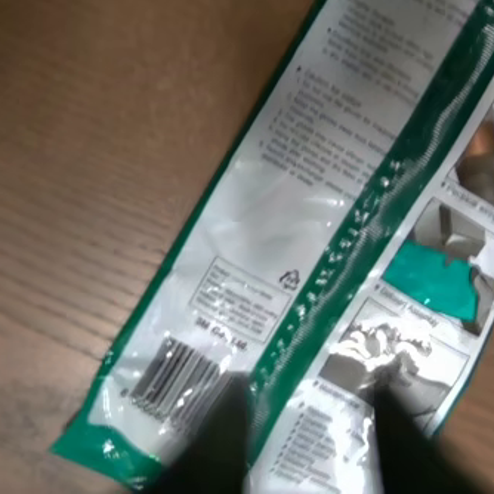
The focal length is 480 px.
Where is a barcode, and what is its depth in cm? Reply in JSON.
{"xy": [176, 391], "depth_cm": 19.2}
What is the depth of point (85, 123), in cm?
18.9
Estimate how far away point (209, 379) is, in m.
0.192
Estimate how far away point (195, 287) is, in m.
0.189
